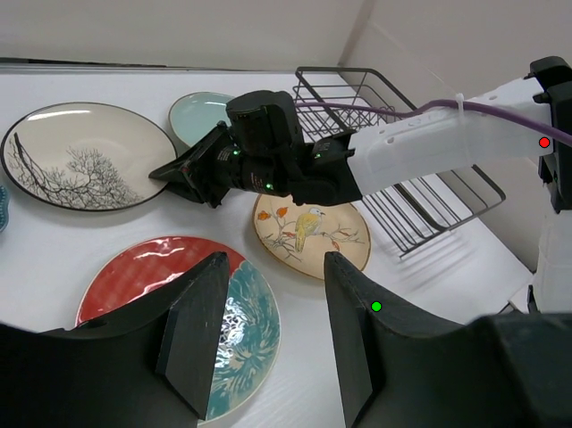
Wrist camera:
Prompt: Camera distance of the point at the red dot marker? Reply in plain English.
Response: It's about 29.7 cm away.

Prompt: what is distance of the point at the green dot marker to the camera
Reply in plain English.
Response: About 8.4 cm from the camera.

